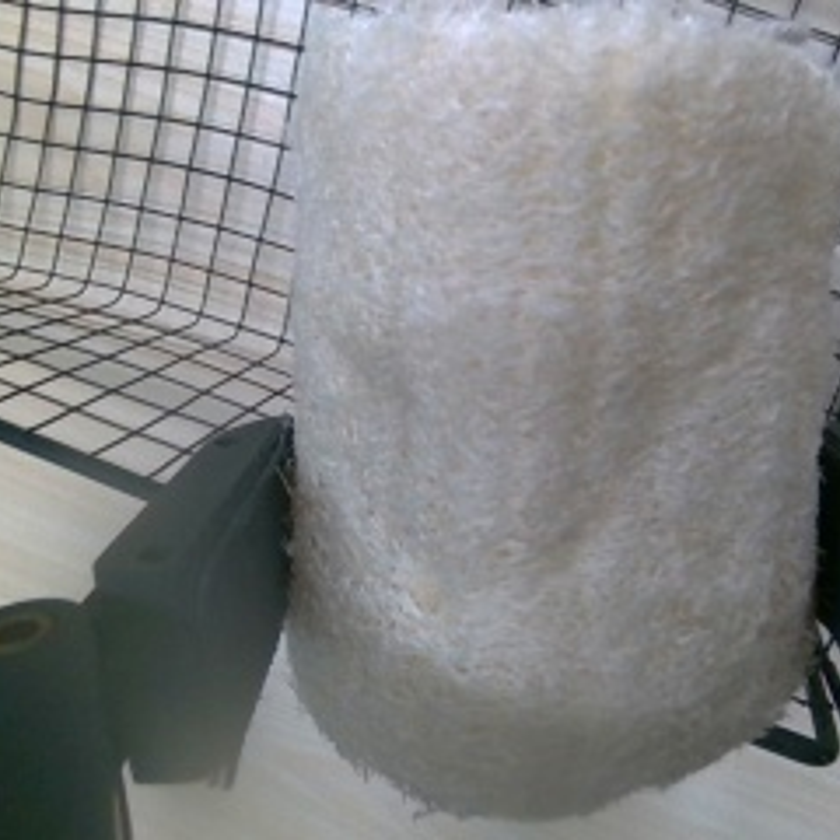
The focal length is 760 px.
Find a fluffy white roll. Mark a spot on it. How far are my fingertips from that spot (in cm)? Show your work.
Where the fingertips would meet: pixel (538, 463), depth ≈ 11.2 cm
Fluffy white roll: pixel (561, 400), depth ≈ 6.8 cm
Forward = object depth - fingertip depth = 6.8 - 11.2 = -4.4 cm
Right of the fingertips ≈ -0.1 cm
Down from the fingertips ≈ -0.8 cm
Distance = √(forward² + right² + down²) = √((-4.4)² + (-0.1)² + (-0.8)²) = 4.5 cm
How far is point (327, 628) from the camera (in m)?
0.083
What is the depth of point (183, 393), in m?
0.231
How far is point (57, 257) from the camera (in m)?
0.232
